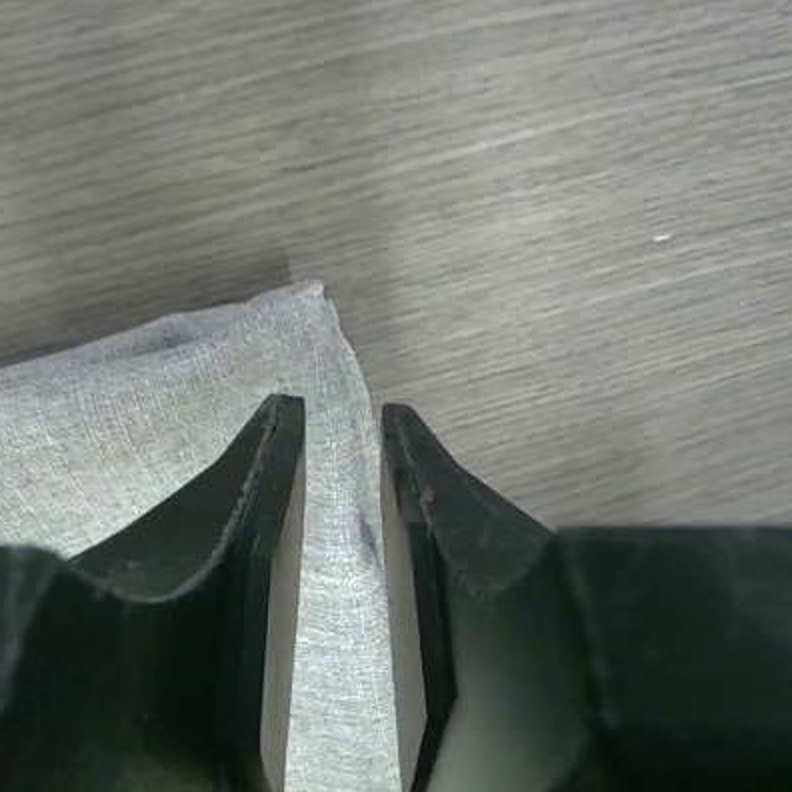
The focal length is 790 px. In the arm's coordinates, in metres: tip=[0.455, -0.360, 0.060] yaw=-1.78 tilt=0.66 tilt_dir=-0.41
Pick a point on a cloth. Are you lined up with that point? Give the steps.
Cloth: pixel (47, 453)
Where the gripper would land if lowered straight down: (325, 378)
Gap right in the picture ≈ -0.058 m
Gap up in the picture ≈ -0.012 m
Picture right, in the arm's axes = (cos(yaw), sin(yaw)) = (cos(-1.78), sin(-1.78)) = (-0.208, -0.978)
Picture up, in the arm's axes = (-sin(yaw), cos(yaw)) = (0.978, -0.208)
Move = gap right × picture right + gap up × picture up = -0.058 × (-0.208, -0.978) + (-0.012) × (0.978, -0.208) = (0.000, 0.059) m
Goal = tip + move = (0.455, -0.360) + (0.000, 0.059) = (0.455, -0.301) m
Distance to move = √(0.000² + 0.059²) = 0.059 m
Lined up (within 0.02 m)? 0.059 ≥ 0.02, so no
